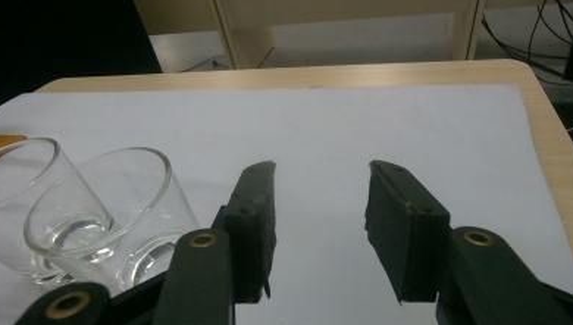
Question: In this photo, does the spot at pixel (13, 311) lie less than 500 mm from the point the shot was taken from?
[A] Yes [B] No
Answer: A

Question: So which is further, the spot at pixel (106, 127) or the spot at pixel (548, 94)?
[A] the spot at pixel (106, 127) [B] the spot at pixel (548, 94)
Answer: B

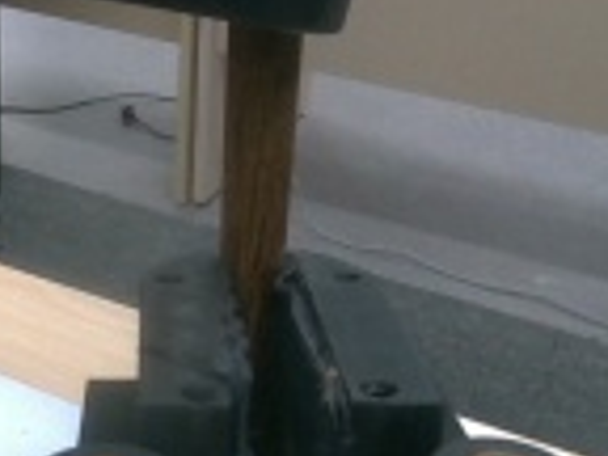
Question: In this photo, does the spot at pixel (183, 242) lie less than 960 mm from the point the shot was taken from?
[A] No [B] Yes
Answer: A

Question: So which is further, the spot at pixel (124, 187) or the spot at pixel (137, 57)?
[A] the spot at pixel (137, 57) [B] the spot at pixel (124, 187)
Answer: A

